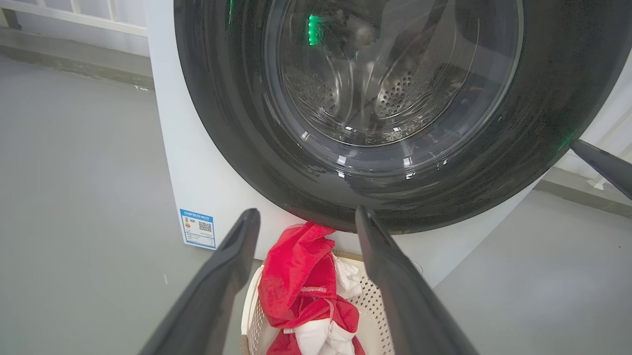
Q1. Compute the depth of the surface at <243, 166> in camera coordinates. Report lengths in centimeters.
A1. Estimated at 34.9 centimeters.

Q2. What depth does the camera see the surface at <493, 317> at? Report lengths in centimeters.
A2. It's roughly 63.8 centimeters from the lens.

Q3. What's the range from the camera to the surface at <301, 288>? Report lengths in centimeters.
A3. Estimated at 42.7 centimeters.

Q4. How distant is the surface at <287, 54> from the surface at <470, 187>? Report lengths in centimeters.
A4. approx 32.8 centimeters

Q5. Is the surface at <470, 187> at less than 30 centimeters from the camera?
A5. no

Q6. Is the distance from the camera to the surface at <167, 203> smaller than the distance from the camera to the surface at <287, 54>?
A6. no

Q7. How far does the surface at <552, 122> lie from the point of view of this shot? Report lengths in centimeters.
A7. I'd estimate 28.7 centimeters.

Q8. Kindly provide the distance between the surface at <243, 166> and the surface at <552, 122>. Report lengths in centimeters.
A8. Just about 41.2 centimeters.

